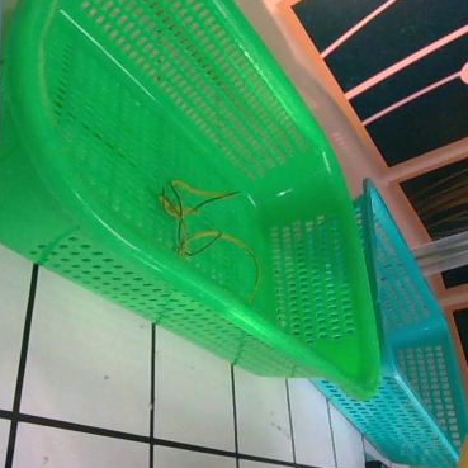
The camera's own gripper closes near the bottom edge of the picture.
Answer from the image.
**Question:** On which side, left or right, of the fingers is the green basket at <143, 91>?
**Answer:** left

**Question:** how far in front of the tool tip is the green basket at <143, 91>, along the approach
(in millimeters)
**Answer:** 363

